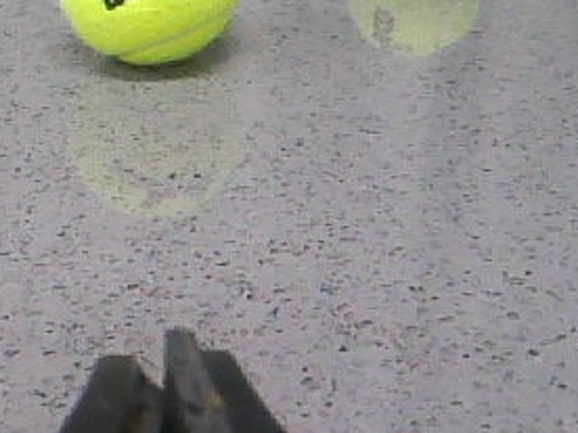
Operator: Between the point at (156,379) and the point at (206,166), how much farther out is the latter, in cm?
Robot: 8.7 cm
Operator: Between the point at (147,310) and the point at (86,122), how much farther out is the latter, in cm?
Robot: 8.9 cm
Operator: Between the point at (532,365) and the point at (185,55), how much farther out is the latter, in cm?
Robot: 13.8 cm
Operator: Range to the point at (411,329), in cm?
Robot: 24.1 cm
